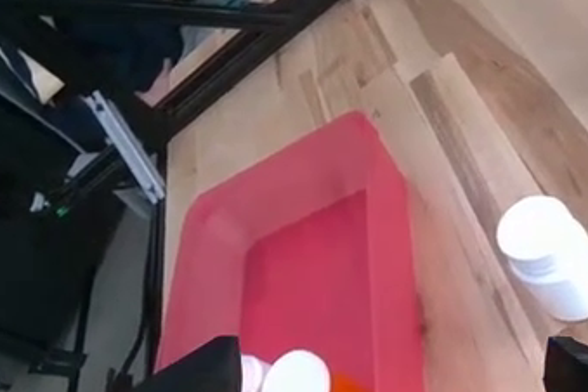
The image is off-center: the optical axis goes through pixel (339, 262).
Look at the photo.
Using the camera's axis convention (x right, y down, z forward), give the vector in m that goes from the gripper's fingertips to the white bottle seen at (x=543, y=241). 0.081, -0.028, 0.153
